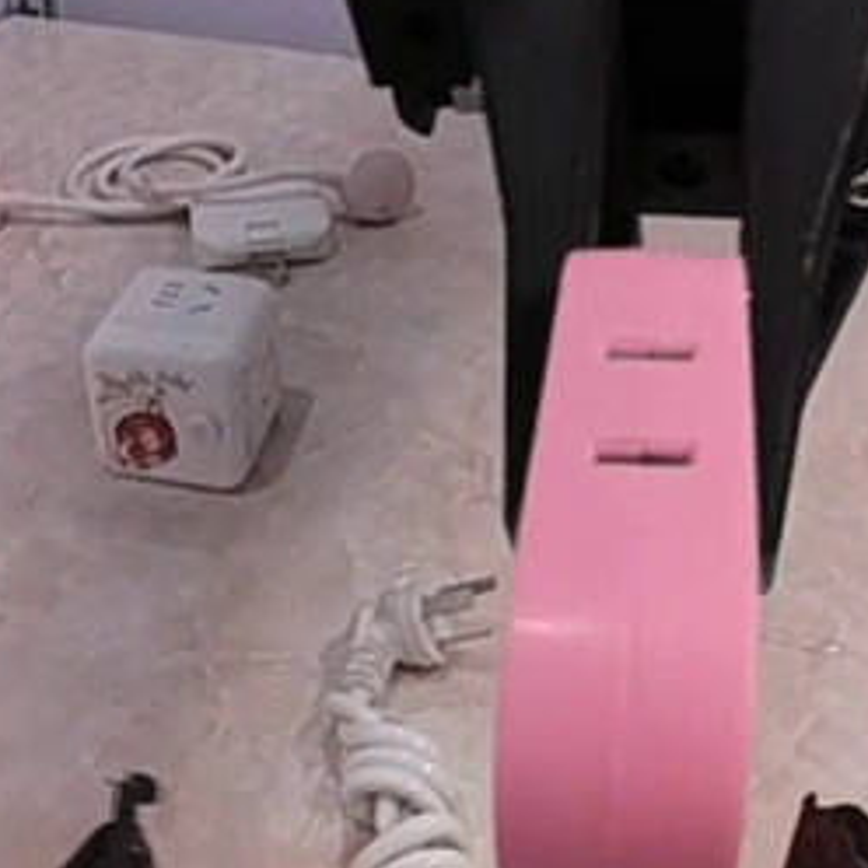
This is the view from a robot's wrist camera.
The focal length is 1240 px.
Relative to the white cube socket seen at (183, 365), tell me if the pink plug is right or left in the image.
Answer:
right
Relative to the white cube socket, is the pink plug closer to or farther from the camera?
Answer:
closer
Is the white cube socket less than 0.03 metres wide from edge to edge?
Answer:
no
